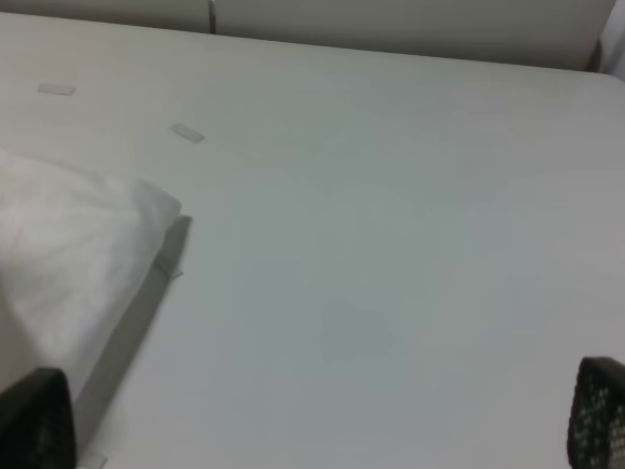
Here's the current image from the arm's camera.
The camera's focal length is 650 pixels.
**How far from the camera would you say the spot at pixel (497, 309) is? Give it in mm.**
approx. 445 millimetres

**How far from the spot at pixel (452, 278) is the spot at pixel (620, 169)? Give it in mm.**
approx. 216 millimetres

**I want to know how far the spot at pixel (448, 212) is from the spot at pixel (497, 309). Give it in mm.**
approx. 97 millimetres

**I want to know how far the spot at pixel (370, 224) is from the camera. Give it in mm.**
approx. 496 millimetres

